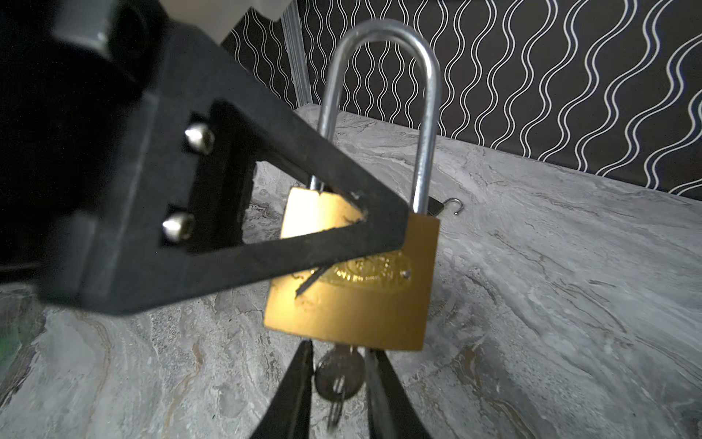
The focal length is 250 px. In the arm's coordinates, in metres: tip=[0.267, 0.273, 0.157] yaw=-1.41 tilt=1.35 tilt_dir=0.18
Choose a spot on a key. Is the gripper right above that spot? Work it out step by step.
Key: at (340, 374)
Going straight down, the gripper lands at: (335, 353)
Offset right in the picture: about 0.003 m
Offset up in the picture: about -0.010 m
Picture right, in the arm's axes = (cos(yaw), sin(yaw)) = (cos(-1.41), sin(-1.41)) = (0.160, -0.987)
Picture up, in the arm's axes = (-sin(yaw), cos(yaw)) = (0.987, 0.160)
Move = offset right * picture right + offset up * picture up = 0.003 * (0.160, -0.987) + (-0.010) * (0.987, 0.160) = (-0.009, -0.005) m
Target = tip + move = (0.267, 0.273) + (-0.009, -0.005) = (0.258, 0.268) m
Length of the move = sqrt((-0.009)^2 + (-0.005)^2) = 0.010 m
Lined up (within 0.02 m)? 0.010 < 0.02, so yes
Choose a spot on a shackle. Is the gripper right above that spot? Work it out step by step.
Shackle: at (374, 31)
Going straight down, the gripper lands at: (335, 353)
Offset right in the picture: about 0.024 m
Offset up in the picture: about 0.076 m
Picture right, in the arm's axes = (cos(yaw), sin(yaw)) = (cos(-1.41), sin(-1.41)) = (0.160, -0.987)
Picture up, in the arm's axes = (-sin(yaw), cos(yaw)) = (0.987, 0.160)
Move = offset right * picture right + offset up * picture up = 0.024 * (0.160, -0.987) + 0.076 * (0.987, 0.160) = (0.079, -0.012) m
Target = tip + move = (0.267, 0.273) + (0.079, -0.012) = (0.346, 0.261) m
Length of the move = sqrt(0.079^2 + (-0.012)^2) = 0.080 m
Lined up (within 0.02 m)? 0.080 >= 0.02, so no
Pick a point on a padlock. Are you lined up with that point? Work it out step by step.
Padlock: at (364, 305)
Going straight down, the gripper lands at: (335, 353)
Offset right in the picture: about 0.012 m
Offset up in the picture: about 0.004 m
Picture right, in the arm's axes = (cos(yaw), sin(yaw)) = (cos(-1.41), sin(-1.41)) = (0.160, -0.987)
Picture up, in the arm's axes = (-sin(yaw), cos(yaw)) = (0.987, 0.160)
Move = offset right * picture right + offset up * picture up = 0.012 * (0.160, -0.987) + 0.004 * (0.987, 0.160) = (0.006, -0.011) m
Target = tip + move = (0.267, 0.273) + (0.006, -0.011) = (0.273, 0.262) m
Length of the move = sqrt(0.006^2 + (-0.011)^2) = 0.013 m
Lined up (within 0.02 m)? 0.013 < 0.02, so yes
